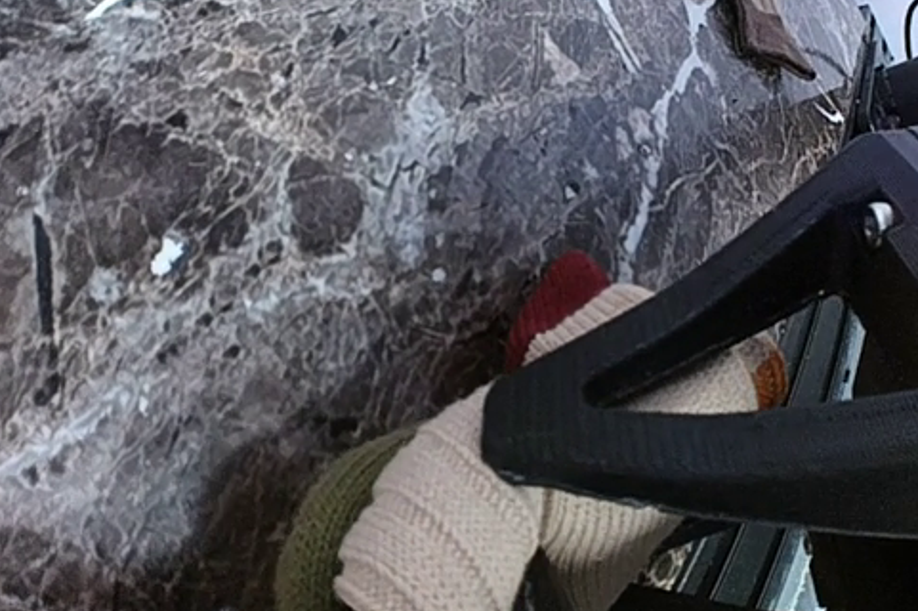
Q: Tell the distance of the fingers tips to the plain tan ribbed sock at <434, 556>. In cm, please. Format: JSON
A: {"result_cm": 2.6}
